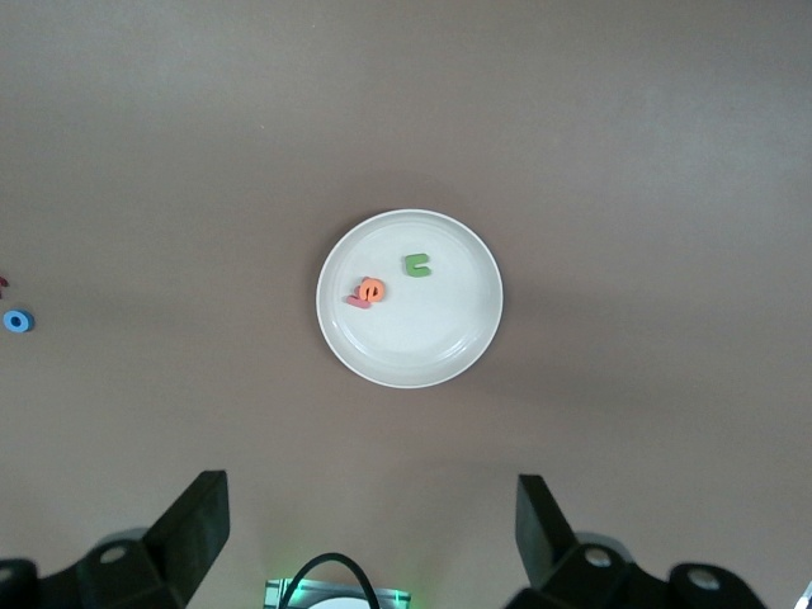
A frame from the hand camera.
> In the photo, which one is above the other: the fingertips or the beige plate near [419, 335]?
the beige plate near [419, 335]
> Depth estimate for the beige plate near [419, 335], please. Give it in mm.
approximately 556 millimetres
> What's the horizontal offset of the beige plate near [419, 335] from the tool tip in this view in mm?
right by 26 millimetres
